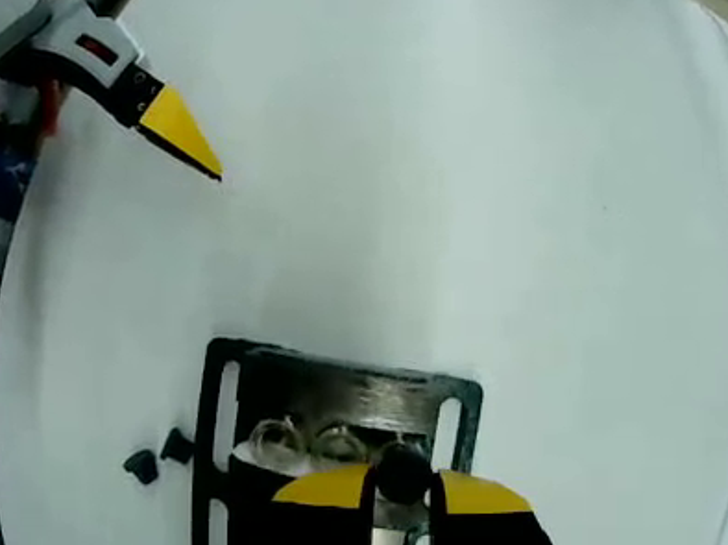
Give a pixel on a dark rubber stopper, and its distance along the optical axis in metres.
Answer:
(400, 472), 0.113 metres

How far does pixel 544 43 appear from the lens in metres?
0.234

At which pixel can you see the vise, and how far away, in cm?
(339, 394), 14.1 cm

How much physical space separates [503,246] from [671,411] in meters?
0.162

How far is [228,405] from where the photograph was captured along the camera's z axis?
0.178 m

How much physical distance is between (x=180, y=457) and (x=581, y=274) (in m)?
0.239

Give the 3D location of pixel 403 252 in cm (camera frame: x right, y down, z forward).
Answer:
(2.0, -1.0, 19.8)

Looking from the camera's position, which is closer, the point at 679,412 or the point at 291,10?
the point at 679,412

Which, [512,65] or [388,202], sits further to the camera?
[512,65]

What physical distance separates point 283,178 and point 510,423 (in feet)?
0.580

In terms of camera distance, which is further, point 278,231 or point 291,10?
point 291,10

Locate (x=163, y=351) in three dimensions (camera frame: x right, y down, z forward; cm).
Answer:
(-10.5, 4.0, 18.3)

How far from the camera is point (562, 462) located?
178 millimetres

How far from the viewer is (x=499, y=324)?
0.630 ft

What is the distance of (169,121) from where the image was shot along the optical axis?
0.142 meters

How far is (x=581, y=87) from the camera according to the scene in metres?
0.227

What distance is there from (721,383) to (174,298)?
14.37 inches

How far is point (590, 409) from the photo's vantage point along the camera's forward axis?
0.604 feet

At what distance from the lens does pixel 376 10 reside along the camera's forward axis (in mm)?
233
